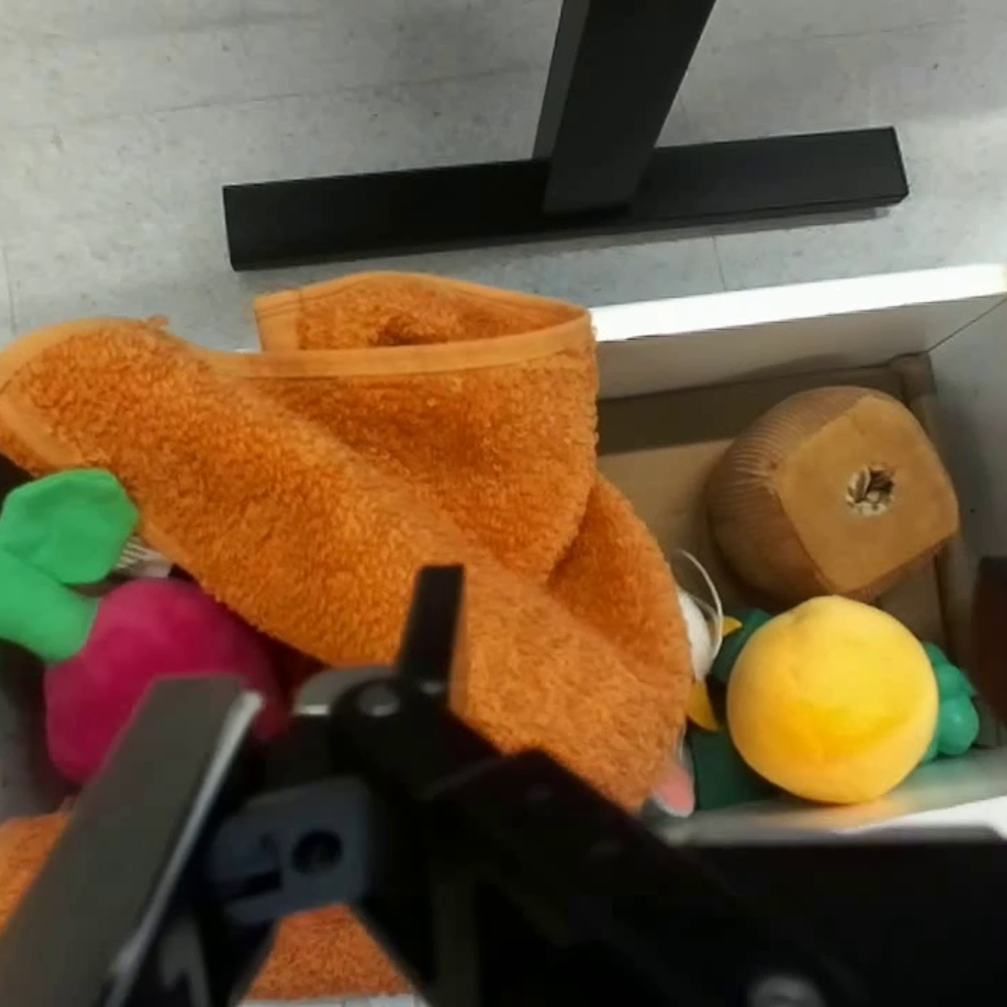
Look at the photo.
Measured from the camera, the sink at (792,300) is 32.8 cm away.
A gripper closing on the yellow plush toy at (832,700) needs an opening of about 6.5 cm.
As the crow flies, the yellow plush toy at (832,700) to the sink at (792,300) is 12.6 cm.
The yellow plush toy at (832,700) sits 30.7 cm from the camera.
